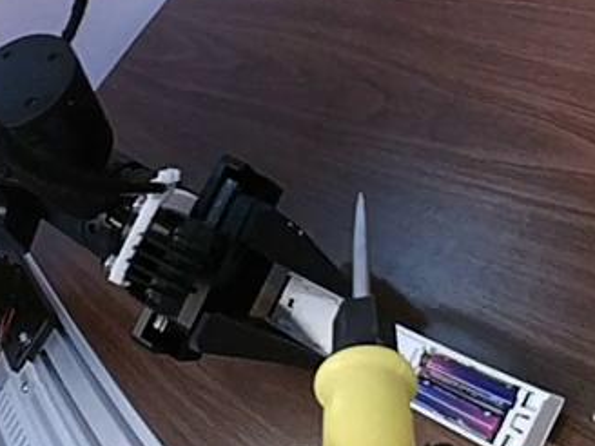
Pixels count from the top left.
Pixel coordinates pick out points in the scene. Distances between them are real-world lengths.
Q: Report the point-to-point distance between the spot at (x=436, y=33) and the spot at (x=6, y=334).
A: 18.4 in.
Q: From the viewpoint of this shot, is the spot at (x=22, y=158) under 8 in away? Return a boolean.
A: False
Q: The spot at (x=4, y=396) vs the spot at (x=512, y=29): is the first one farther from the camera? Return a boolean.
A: True
